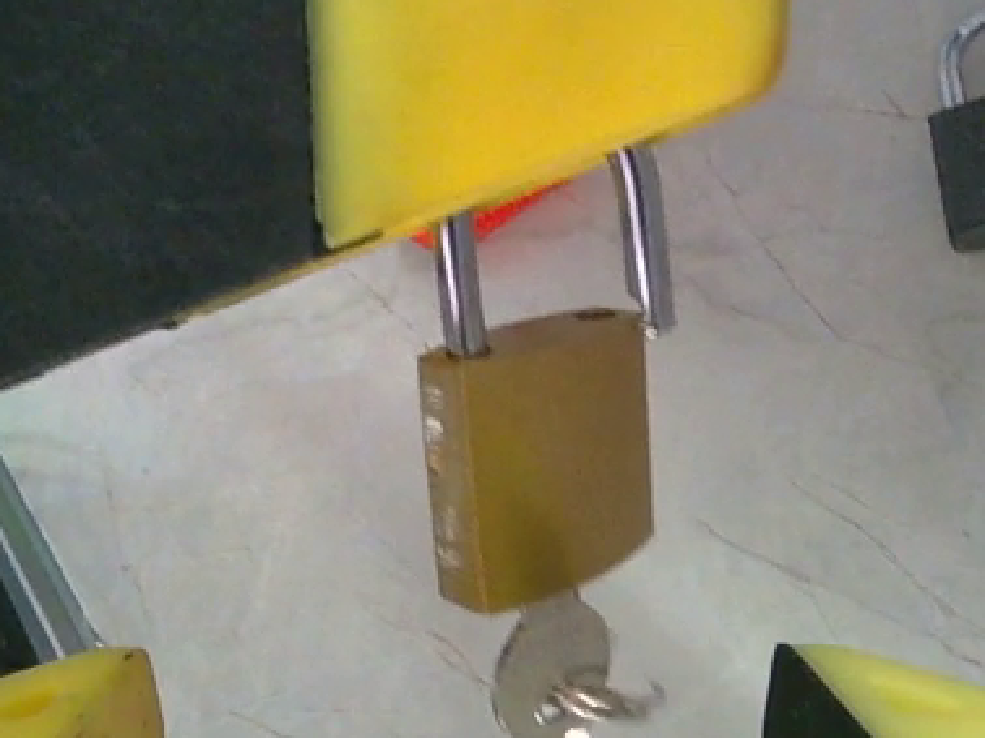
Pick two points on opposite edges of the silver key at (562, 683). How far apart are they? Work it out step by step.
Real size ≈ 1.3 cm
Edge pixels: (507, 729), (611, 643)
Size in pixels = √((611 − 507)² + (729 − 643)²) = 135 px
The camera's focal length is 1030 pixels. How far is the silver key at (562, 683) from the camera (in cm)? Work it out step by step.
Distance = focal length × real size / size in pixels = 1030 × 1.3 / 135 = 9.9 cm
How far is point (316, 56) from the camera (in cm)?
6.5
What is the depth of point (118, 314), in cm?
7.2
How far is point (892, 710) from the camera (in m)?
0.076
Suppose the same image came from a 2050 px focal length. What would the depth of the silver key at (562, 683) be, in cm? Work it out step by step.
Distance = focal length × real size / size in pixels = 2050 × 1.3 / 135 = 19.7 cm
